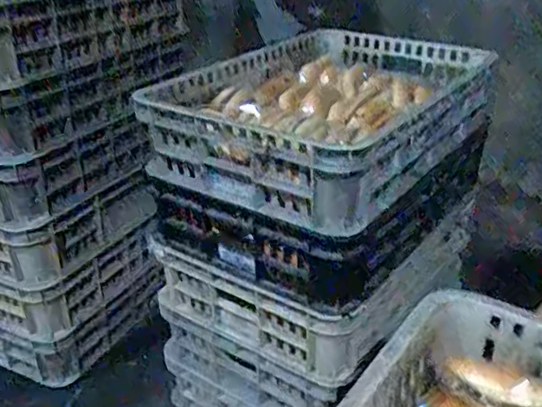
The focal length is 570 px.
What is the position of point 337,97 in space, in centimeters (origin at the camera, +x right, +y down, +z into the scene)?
(12.3, -19.7, 106.2)

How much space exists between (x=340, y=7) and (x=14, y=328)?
0.97 metres

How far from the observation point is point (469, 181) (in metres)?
1.10

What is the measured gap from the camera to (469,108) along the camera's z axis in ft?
3.33

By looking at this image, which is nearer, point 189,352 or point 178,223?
point 178,223

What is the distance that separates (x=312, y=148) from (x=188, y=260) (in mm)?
380

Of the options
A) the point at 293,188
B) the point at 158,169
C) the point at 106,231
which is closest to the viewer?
the point at 293,188

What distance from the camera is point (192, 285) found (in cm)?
101.8

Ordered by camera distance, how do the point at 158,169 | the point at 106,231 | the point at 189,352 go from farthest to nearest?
the point at 106,231 > the point at 189,352 > the point at 158,169

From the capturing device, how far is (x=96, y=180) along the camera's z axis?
120.2cm

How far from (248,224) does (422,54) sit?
1.784 ft

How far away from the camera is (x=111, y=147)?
1.14 meters

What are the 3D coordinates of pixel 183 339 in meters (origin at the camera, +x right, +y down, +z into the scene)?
(-0.169, 0.260, 1.101)

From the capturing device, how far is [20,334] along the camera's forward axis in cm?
123.1

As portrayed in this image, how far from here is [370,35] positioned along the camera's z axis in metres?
1.24

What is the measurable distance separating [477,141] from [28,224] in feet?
2.87

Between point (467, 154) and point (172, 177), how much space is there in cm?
54.1

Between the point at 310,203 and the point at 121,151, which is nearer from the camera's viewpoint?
the point at 310,203

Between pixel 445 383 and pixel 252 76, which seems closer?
pixel 445 383

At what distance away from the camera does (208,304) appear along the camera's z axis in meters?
1.02

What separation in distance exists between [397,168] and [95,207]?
684mm

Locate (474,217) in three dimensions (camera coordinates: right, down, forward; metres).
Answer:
(0.429, 0.030, 1.206)

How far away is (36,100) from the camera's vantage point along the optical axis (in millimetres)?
999
